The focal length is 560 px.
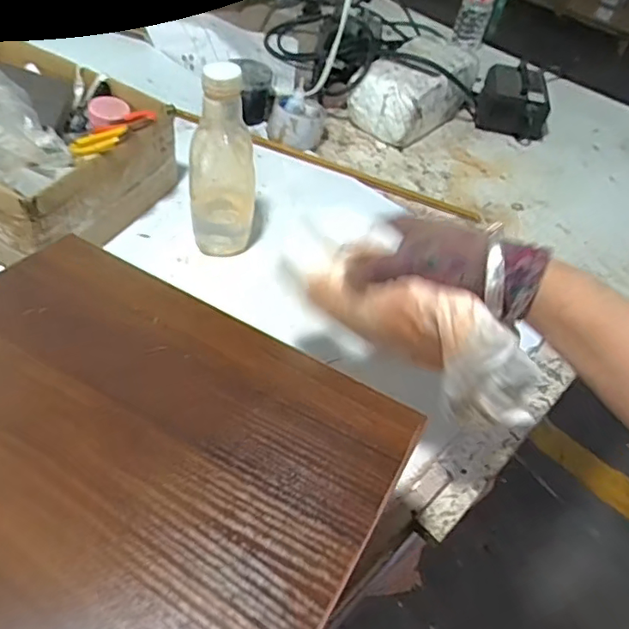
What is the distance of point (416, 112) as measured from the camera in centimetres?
92.5

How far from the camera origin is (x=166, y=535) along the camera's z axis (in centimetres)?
30.6

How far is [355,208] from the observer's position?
79.8 centimetres

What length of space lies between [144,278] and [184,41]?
0.756 m

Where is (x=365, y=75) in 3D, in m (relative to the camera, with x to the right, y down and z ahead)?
(0.086, -0.399, 0.936)

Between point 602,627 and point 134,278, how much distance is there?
1.433m

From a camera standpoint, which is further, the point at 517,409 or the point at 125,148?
the point at 125,148

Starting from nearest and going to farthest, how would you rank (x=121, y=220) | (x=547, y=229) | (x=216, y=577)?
1. (x=216, y=577)
2. (x=121, y=220)
3. (x=547, y=229)

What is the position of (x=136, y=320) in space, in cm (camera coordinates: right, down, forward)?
(-13.6, 0.4, 42.3)

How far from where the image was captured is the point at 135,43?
1.054m

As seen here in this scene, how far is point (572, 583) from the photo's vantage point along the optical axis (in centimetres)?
141.1

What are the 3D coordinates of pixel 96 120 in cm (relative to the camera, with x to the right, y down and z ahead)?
(-27.8, -24.8, 70.0)

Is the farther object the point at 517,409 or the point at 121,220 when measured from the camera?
the point at 121,220

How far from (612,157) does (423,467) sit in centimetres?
81.6

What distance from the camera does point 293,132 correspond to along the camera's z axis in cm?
88.6

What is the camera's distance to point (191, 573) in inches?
11.58

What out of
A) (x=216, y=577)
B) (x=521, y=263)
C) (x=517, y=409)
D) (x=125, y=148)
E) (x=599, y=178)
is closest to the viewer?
(x=216, y=577)

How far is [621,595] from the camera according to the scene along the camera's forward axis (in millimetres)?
1353

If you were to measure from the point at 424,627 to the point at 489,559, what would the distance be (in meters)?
0.282

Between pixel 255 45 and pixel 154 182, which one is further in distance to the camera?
pixel 255 45

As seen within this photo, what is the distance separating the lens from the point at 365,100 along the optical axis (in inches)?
37.46

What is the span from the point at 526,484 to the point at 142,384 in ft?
4.404

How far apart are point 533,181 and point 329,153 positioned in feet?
1.123
